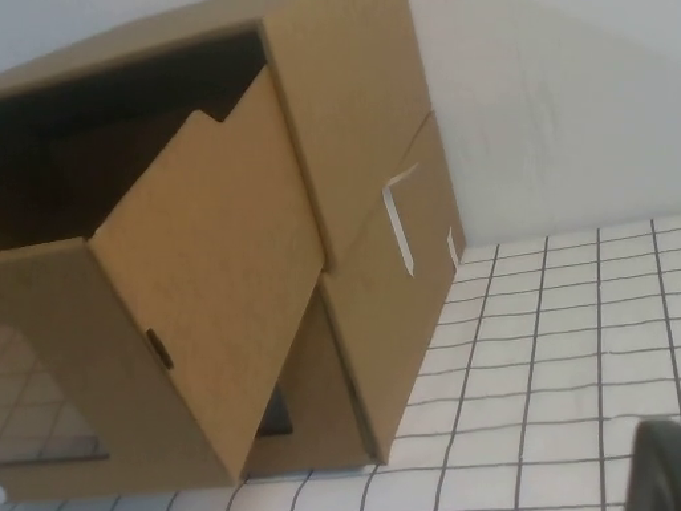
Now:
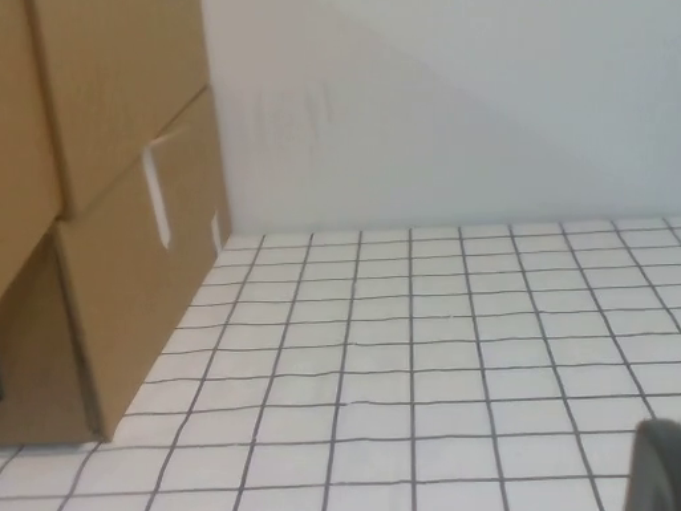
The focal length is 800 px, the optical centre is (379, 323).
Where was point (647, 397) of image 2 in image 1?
out of view
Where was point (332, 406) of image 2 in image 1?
[595, 421]
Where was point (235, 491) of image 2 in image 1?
out of view
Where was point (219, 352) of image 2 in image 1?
[473, 370]
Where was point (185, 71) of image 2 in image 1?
[414, 101]
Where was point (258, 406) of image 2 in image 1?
[519, 424]
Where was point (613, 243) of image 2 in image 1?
out of view
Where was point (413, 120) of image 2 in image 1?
[646, 108]
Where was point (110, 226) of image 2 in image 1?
[368, 264]
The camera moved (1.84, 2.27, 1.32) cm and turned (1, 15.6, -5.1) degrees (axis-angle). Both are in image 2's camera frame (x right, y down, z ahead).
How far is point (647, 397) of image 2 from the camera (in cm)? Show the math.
Same point in image 1: out of view, so can't triangulate
Estimated depth ~ 49.2 cm
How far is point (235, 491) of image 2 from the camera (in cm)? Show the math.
Same point in image 1: out of view, so can't triangulate
Estimated depth ~ 43.4 cm
